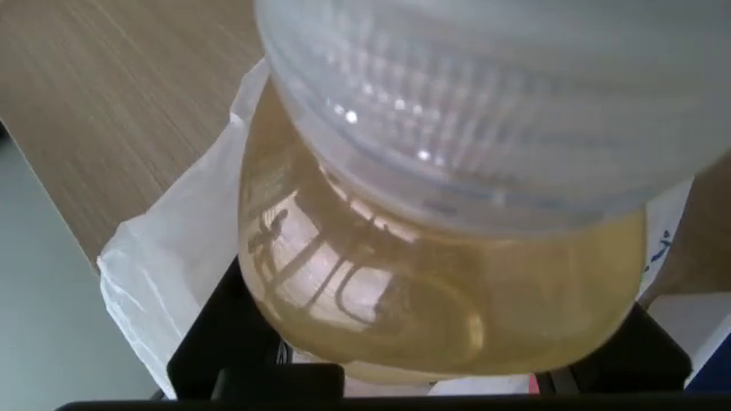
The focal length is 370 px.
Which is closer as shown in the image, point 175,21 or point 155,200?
point 155,200

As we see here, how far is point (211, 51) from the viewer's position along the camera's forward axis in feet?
1.01

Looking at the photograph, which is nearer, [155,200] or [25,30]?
[155,200]

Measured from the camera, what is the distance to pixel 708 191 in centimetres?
21.6

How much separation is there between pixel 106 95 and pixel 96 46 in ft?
0.20

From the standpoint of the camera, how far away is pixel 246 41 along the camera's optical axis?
308 millimetres

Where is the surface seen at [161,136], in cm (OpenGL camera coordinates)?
(-15.5, 5.2, -28.3)

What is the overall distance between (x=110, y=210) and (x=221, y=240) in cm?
12.7

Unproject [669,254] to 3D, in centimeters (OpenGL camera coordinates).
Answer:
(17.1, -2.8, -20.8)

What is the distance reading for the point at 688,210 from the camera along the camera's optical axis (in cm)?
21.3

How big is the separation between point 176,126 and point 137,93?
55 millimetres

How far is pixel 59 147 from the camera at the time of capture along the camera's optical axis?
0.29 metres

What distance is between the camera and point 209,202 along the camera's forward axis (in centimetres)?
20.2

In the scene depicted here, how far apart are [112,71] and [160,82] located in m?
0.05

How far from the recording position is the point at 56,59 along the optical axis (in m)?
0.33

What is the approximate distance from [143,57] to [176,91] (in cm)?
5.7

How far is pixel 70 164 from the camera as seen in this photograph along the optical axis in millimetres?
285

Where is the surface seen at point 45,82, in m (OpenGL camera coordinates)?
(-0.279, 0.106, -0.323)

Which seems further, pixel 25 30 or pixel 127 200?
pixel 25 30

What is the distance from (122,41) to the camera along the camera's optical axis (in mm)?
328

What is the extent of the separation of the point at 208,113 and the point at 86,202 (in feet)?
0.36
